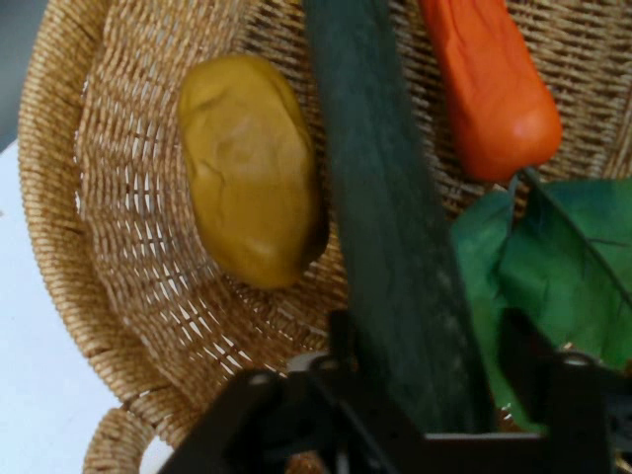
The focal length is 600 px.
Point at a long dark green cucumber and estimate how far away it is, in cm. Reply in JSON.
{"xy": [385, 227], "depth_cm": 16.7}
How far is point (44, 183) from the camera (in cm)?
23.1
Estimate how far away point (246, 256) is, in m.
0.225
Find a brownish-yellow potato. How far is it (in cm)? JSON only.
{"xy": [253, 168], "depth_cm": 22.2}
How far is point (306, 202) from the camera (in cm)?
22.2
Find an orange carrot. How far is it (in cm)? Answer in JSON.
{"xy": [489, 88], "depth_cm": 22.9}
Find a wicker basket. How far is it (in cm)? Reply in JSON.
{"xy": [59, 198], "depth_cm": 23.5}
